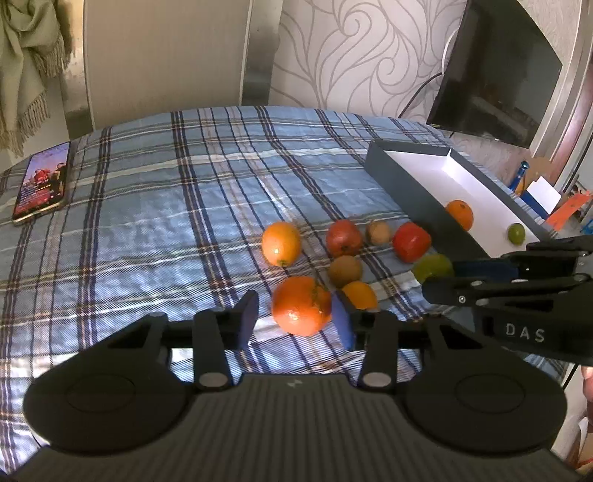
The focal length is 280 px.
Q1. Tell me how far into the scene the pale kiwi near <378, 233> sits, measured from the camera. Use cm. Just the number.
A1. 23.9

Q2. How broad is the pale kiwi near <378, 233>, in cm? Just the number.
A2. 2.4

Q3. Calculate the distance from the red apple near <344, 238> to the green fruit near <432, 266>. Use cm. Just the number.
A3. 7.2

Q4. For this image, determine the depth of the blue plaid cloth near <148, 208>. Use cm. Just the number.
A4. 23.4

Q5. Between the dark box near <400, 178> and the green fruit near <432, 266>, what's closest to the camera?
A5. green fruit

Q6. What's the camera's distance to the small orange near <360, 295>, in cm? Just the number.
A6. 17.2

